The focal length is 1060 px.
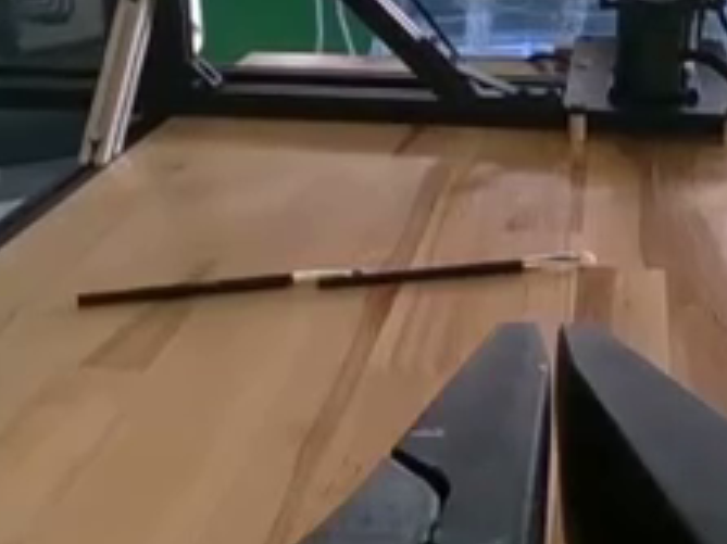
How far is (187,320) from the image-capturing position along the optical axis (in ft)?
1.707

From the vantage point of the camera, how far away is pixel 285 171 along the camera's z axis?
2.286 feet

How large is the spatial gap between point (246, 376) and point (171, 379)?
0.032 metres

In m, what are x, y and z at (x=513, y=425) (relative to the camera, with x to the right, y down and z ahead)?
(0.012, 0.012, 0.082)

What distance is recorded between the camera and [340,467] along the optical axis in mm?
410

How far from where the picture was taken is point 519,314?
51.0 centimetres

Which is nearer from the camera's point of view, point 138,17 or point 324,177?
point 324,177

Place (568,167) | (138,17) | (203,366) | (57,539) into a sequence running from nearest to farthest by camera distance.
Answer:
(57,539) < (203,366) < (568,167) < (138,17)

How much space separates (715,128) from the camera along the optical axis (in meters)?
0.707

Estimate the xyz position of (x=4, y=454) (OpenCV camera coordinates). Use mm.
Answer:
(-137, 69, 432)

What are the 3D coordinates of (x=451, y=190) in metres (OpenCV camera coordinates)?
(0.056, -0.051, 0.655)

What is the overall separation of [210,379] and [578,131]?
0.354 meters

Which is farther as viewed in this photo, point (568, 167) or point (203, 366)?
point (568, 167)

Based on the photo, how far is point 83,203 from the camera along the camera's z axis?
659 millimetres

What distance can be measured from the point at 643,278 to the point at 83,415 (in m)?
0.274

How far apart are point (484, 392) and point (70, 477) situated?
355 mm

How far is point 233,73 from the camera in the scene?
2.747 ft

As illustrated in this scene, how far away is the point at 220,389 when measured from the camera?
46.5 cm

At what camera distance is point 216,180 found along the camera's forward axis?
2.244 feet

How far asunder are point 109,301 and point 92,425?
0.357 ft

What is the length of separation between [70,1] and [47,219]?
1411 mm

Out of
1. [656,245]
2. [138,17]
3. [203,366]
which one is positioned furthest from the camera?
[138,17]

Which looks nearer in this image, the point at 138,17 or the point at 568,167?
the point at 568,167
